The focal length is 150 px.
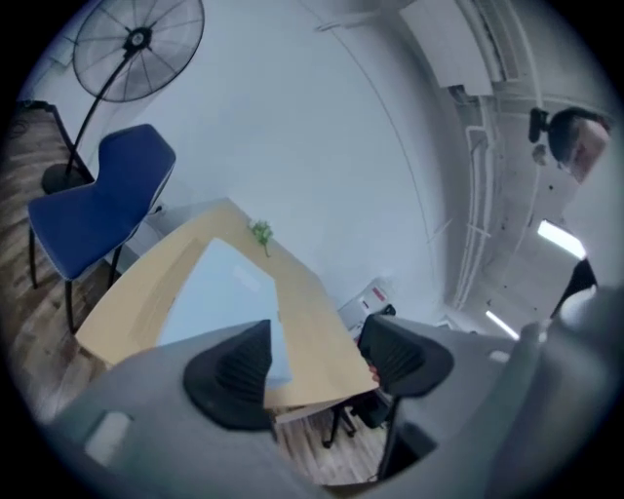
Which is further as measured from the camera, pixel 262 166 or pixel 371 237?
pixel 371 237

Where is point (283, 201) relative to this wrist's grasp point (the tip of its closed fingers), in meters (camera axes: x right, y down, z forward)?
(-0.250, -0.397, 0.913)

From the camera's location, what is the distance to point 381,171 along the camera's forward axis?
117.4 cm

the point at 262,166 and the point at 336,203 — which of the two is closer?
the point at 262,166

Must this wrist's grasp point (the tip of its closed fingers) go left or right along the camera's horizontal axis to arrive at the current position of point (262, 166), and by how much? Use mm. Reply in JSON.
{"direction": "left", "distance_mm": 366}

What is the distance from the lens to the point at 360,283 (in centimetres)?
176.4

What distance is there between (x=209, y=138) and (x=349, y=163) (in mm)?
1008

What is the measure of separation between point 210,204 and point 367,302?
1941 mm

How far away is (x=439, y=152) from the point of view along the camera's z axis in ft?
4.223

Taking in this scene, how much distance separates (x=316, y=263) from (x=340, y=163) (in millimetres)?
897

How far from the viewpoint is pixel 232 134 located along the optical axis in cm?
71.1

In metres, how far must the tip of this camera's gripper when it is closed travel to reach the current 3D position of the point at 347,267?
1.491

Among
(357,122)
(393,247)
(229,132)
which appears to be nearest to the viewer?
(229,132)

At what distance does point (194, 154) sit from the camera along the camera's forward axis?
67.8 centimetres

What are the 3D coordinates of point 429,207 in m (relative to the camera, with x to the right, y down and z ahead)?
(1.484, -0.548, 1.623)

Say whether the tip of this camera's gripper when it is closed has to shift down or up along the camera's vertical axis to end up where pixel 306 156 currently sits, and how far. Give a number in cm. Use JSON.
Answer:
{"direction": "up", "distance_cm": 70.2}

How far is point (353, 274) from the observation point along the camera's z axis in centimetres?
164.4

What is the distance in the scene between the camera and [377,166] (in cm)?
114.0

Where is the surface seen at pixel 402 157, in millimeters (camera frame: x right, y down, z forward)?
(826, -885, 1172)

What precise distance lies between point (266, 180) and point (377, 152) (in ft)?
3.120

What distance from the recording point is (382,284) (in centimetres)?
182.3

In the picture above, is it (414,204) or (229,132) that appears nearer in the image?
(229,132)

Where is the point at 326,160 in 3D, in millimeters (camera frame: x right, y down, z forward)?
(69, -651, 986)

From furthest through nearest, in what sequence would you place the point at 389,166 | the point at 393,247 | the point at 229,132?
the point at 393,247 → the point at 389,166 → the point at 229,132

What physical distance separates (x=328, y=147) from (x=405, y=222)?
4.026 feet

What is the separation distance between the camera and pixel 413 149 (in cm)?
116.9

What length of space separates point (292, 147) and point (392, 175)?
0.961 m
